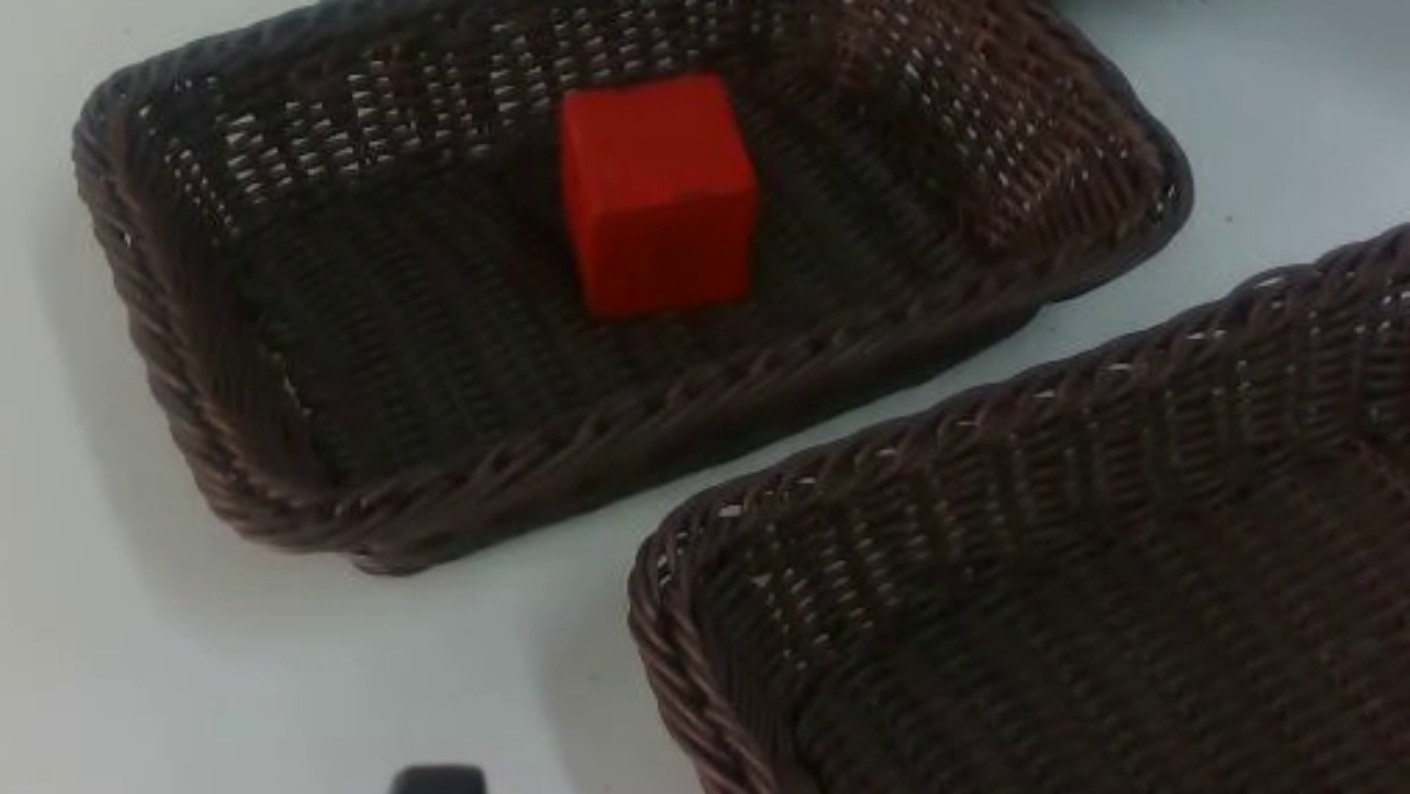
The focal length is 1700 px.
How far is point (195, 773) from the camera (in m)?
0.457
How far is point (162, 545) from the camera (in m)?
0.500
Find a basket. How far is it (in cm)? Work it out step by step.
Pixel: (165, 273)
Opposite edges: (146, 364), (1076, 30)
Size in the image = sqrt((1076 - 146)^2 + (364 - 30)^2) = 988 px
Actual size ≈ 29.5 cm
Distance from the camera = focal length * actual size / size in the image = 1700 * 29.5 / 988 = 50.8 cm
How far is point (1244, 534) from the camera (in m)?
0.477
